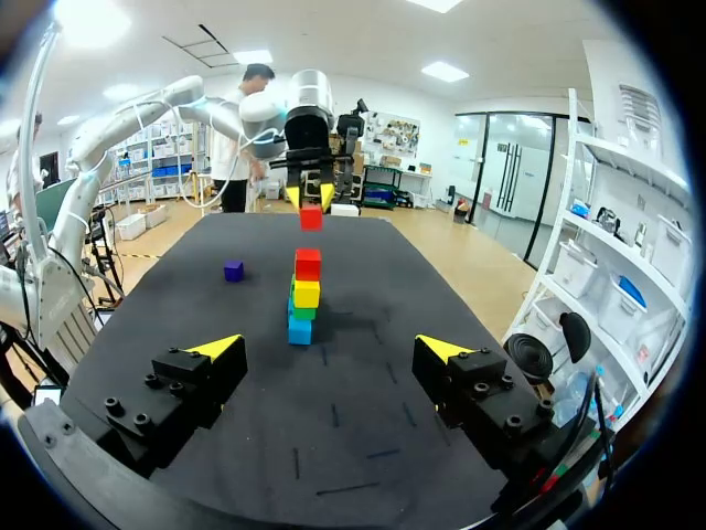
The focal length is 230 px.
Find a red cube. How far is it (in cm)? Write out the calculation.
Position in the image: (307, 264)
Endpoints: (308, 248), (308, 281)
Span in the image = 281 − 248 = 33 px
Physical span ≈ 4.0 cm
Distance from the camera = focal length × physical span ÷ span in the image = 230 × 4.0 ÷ 33 = 27.9 cm
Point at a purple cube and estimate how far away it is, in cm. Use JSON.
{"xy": [234, 267], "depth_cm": 40.7}
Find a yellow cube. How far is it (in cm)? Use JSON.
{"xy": [307, 292], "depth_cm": 28.0}
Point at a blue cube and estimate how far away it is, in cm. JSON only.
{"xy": [300, 328], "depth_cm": 29.4}
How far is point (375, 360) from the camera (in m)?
0.29
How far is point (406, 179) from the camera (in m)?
4.52
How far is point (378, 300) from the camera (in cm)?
41.7
